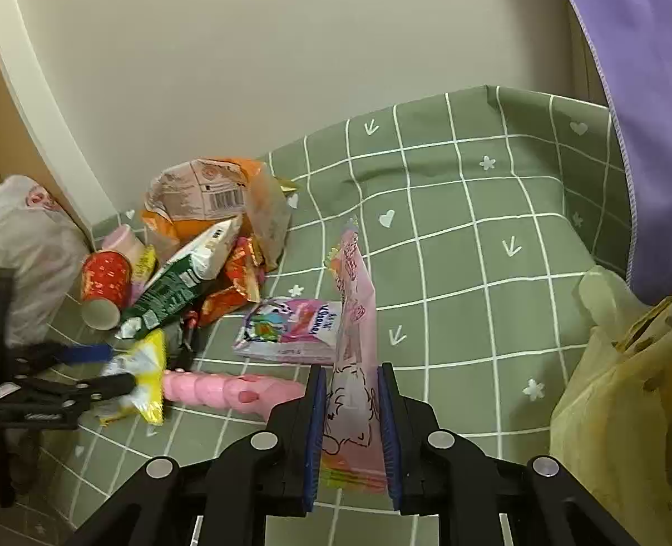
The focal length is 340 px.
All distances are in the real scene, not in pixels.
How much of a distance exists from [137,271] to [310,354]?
0.898ft

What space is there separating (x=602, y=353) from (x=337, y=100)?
0.29 metres

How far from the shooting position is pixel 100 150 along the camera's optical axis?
14.92 inches

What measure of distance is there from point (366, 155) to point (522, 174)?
0.434 feet

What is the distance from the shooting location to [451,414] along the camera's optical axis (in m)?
0.19

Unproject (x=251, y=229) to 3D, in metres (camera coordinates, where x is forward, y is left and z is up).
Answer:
(0.303, 0.076, 0.040)

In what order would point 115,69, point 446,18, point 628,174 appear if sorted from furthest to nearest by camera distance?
1. point 115,69
2. point 446,18
3. point 628,174

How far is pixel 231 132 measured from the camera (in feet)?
1.12

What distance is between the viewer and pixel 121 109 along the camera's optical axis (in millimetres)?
331

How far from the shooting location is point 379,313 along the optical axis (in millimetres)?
256

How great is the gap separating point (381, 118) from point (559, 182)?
160 mm

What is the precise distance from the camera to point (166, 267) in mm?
272

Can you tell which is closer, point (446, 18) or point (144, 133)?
point (446, 18)

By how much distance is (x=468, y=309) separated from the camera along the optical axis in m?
0.21

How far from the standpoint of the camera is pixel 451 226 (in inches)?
9.54

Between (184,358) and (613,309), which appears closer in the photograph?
(613,309)

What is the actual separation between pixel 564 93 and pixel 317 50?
23.1cm

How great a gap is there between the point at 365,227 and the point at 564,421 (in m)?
0.21

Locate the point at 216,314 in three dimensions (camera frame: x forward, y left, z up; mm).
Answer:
(293, 107, -36)

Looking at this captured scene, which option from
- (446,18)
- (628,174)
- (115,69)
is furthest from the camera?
(115,69)

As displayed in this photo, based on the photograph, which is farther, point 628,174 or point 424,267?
point 424,267

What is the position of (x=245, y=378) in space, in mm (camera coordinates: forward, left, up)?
(217, 61, -70)

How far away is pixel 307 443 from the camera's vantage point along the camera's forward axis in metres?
0.08
